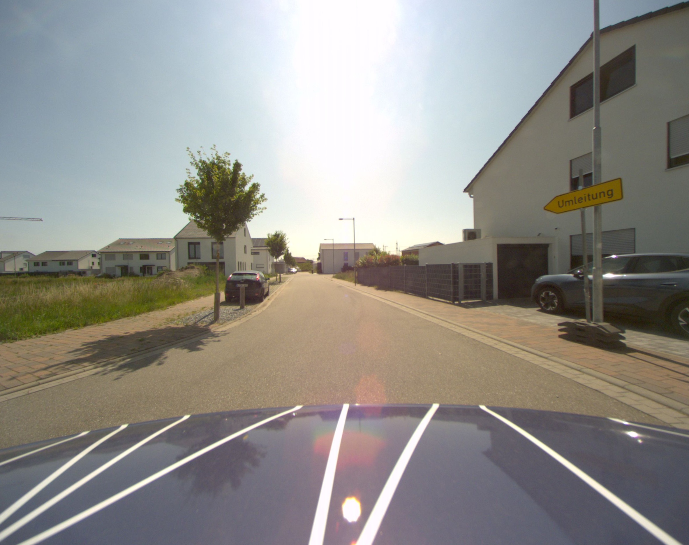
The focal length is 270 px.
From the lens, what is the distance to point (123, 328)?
782cm

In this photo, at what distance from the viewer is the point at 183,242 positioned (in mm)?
36776

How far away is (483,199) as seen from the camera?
14.5 meters

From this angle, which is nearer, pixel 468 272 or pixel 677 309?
pixel 677 309

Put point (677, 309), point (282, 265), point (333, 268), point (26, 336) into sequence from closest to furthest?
point (677, 309)
point (26, 336)
point (333, 268)
point (282, 265)

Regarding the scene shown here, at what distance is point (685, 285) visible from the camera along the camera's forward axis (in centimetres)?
465

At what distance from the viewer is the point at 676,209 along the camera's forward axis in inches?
284

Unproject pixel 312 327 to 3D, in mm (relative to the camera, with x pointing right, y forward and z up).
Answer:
(-915, 7619, -1574)

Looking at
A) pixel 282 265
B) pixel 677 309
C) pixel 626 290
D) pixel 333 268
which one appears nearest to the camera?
pixel 677 309

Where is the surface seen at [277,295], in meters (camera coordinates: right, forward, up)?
(-4.17, 16.52, -1.46)

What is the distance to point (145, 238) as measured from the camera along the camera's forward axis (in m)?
64.5

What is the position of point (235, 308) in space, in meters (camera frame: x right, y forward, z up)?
(-4.75, 11.66, -1.55)

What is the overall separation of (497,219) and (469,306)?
651 cm

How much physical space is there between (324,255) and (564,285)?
60.7 m

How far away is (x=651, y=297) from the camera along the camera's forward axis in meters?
5.07

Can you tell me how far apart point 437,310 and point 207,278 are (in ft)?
76.1

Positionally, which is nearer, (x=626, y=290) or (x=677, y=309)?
(x=677, y=309)

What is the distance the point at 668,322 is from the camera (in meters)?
4.86

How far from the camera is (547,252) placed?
417 inches

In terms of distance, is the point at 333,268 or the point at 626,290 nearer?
the point at 626,290

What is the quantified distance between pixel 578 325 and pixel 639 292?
1395 millimetres

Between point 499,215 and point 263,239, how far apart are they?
71.5 feet

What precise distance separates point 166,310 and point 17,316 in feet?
12.5
